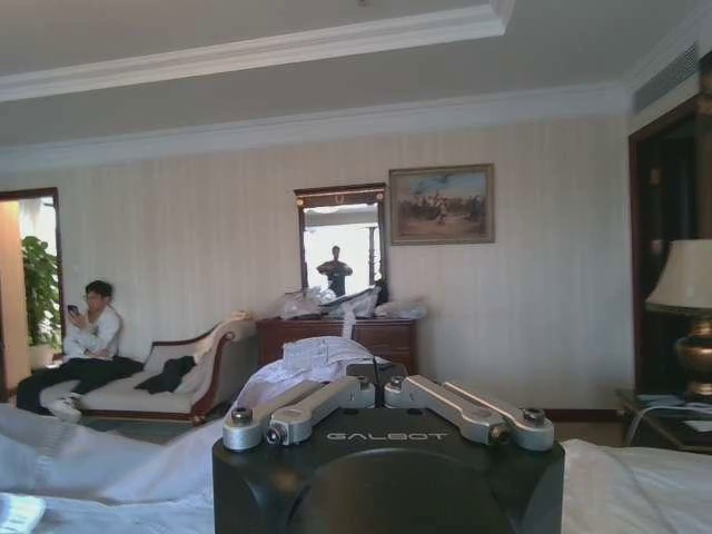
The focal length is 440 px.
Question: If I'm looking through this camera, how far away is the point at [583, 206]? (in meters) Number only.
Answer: 3.26

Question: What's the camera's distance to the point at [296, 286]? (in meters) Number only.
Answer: 3.68

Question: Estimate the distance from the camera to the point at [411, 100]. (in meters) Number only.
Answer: 3.39

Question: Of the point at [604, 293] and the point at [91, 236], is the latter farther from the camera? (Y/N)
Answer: Y.

